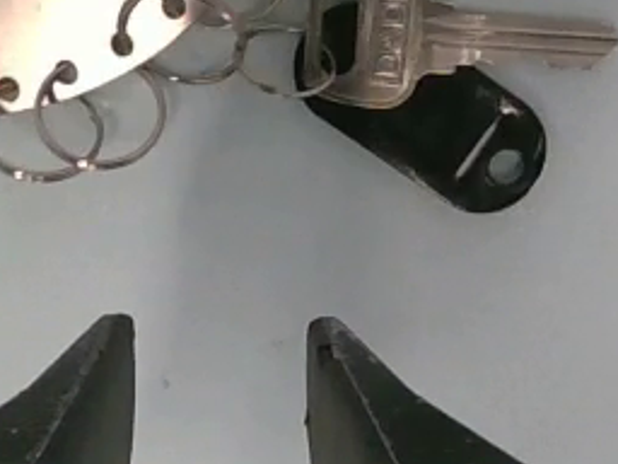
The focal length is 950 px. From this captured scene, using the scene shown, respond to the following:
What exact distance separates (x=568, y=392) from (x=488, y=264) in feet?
0.104

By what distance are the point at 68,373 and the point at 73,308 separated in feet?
0.245

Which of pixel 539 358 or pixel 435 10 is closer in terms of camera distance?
pixel 435 10

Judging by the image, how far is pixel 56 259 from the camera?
0.603 feet

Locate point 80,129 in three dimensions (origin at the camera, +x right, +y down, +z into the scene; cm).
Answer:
(-4.3, -1.9, 17.5)

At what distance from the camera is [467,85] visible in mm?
165

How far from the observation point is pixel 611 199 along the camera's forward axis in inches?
6.97

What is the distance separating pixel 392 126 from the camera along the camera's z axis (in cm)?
16.6

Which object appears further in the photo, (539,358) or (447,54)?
(539,358)

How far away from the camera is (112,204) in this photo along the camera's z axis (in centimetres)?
17.9

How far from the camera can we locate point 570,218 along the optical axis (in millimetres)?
178

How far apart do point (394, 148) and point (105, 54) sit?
0.054 meters

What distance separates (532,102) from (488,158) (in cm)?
1.3

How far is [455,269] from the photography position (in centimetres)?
18.2

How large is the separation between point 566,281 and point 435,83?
47 mm

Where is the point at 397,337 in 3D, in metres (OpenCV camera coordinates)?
(0.017, 0.021, 0.187)

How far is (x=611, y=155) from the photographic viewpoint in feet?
0.571

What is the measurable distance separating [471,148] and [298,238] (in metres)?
0.037

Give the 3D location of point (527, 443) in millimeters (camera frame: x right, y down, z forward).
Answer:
(44, 43, 194)

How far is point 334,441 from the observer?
109 mm
